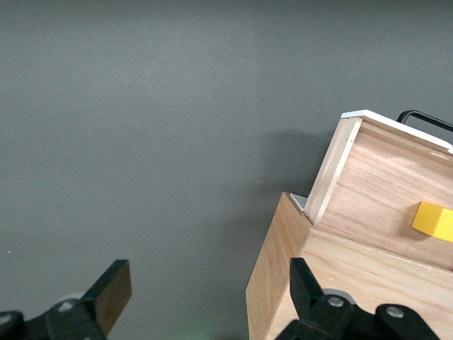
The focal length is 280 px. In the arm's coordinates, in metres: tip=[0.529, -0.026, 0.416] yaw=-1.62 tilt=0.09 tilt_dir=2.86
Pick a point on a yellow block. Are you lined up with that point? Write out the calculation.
Yellow block: at (433, 219)
Going straight down, the gripper lands at: (228, 166)
Offset right in the picture ≈ 0.334 m
Offset up in the picture ≈ -0.067 m
Picture right, in the arm's axes = (cos(yaw), sin(yaw)) = (cos(-1.62), sin(-1.62)) = (-0.049, -0.999)
Picture up, in the arm's axes = (-sin(yaw), cos(yaw)) = (0.999, -0.049)
Move = offset right × picture right + offset up × picture up = 0.334 × (-0.049, -0.999) + (-0.067) × (0.999, -0.049) = (-0.083, -0.330) m
New position = tip + move = (0.529, -0.026) + (-0.083, -0.330) = (0.446, -0.356) m
Length of the move = √((-0.083)² + (-0.330)²) = 0.340 m
Lined up (within 0.02 m)? 0.340 ≥ 0.02, so no
